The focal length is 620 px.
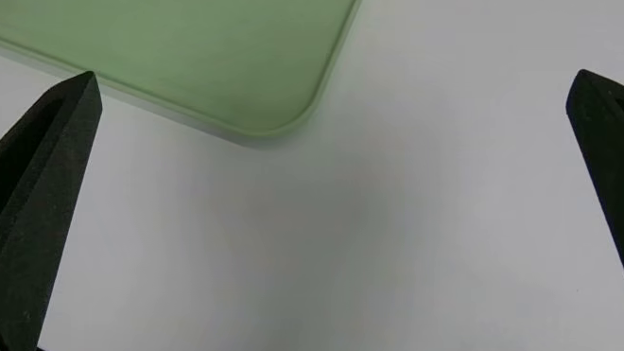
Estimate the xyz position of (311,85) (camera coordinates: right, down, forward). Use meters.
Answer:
(-0.001, -0.051, 0.346)

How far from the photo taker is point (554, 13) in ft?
1.136

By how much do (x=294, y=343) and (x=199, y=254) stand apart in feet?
0.221

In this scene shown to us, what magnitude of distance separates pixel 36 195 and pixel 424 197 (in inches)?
10.20

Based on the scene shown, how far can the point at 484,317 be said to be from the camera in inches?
12.24

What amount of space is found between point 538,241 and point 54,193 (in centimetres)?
27.2

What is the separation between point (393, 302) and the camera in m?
0.316

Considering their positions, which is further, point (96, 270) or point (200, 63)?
point (200, 63)

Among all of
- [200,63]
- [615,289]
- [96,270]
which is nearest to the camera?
[615,289]

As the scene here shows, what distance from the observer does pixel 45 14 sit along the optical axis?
0.371 metres

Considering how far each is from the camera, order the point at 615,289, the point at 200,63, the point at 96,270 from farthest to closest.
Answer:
the point at 200,63 → the point at 96,270 → the point at 615,289

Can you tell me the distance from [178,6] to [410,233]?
7.56 inches

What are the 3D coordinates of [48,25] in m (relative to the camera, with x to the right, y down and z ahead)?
(-0.166, -0.094, 0.370)

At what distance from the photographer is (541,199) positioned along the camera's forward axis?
1.057ft

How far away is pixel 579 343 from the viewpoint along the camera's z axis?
0.305 metres

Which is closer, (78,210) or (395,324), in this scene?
(395,324)

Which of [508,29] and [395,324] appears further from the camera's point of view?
[508,29]

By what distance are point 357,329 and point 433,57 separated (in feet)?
0.503

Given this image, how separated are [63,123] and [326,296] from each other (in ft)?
0.774

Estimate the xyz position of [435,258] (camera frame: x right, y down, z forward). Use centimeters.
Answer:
(6.2, 4.1, 31.9)

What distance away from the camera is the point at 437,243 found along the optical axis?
321mm

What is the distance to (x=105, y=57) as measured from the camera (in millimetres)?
361

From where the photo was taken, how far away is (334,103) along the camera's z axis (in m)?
0.344
